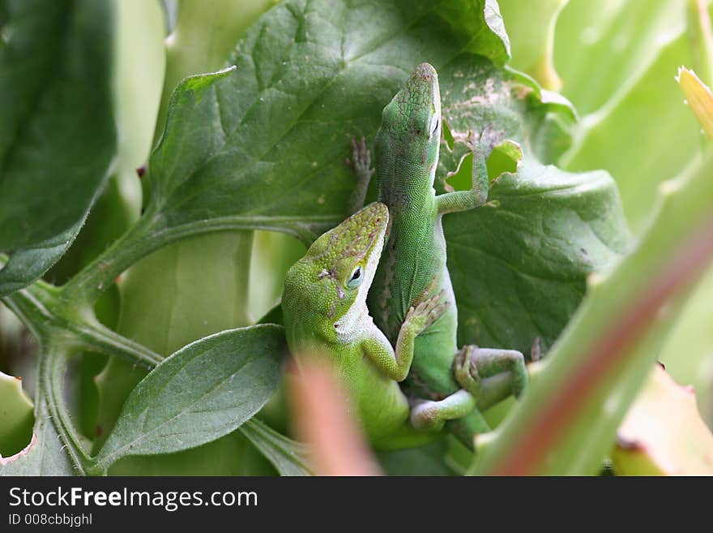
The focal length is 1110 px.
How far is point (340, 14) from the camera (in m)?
0.162
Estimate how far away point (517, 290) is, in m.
0.174
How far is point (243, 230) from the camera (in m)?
0.172
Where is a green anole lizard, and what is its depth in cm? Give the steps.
Pixel: (425, 261)
Edges: (412, 73), (467, 443)
Size in the image = sqrt((467 - 412)**2 + (443 - 73)**2) = 374 px
True size ~ 6.1 cm
Distance from the camera = focal length * true size / size in the image = 1110 * 6.1 / 374 = 18.1 cm
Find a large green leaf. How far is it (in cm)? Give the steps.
Pixel: (518, 214)
Edges: (489, 63), (545, 348)
Size in the image = sqrt((545 - 489)**2 + (348 - 63)**2) = 290 px
True size ~ 4.5 cm
Distance from the camera = focal length * true size / size in the image = 1110 * 4.5 / 290 = 17.2 cm
